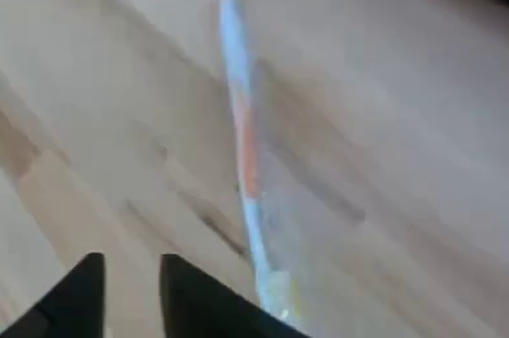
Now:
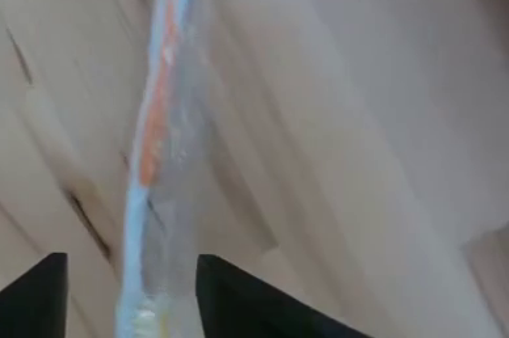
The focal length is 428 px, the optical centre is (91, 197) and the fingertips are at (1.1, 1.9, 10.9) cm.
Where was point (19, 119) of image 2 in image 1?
[163, 181]
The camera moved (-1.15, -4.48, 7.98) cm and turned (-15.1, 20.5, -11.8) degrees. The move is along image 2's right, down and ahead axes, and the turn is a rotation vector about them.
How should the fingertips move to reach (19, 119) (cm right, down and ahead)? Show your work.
Match in image 1: (163, 181)
Lens distortion: small
Corrected for the turn = (163, 181) rotated by (15.1, -20.5, 11.8) degrees = (22, 63)
Shift in y = 63 − 119 = -56 px
Pixels from centre = 63 − 197 = -134 px
Depth = (focal length × move down − pixels from centre × move ahead) ÷ shift = (428 × (-4.48) − (-134) × 7.98) ÷ (-56) = (-1917.44 − (-1069.32)) ÷ (-56) = -848.12 ÷ (-56) = 15.1 cm
Right of the camera = (x − centre x) × depth ÷ focal length = (19 − 91) × 15.1 ÷ 428 = -2.5 cm
Down from the camera = (y − centre y) × depth ÷ focal length = (119 − 197) × 15.1 ÷ 428 = -2.8 cm
Offset = (right, down, depth) − fingertips = (-2.5, -2.8, 15.1) − (1.1, 1.9, 10.9) = (-3.6, -4.7, 4.2) cm
Between the fingers? no
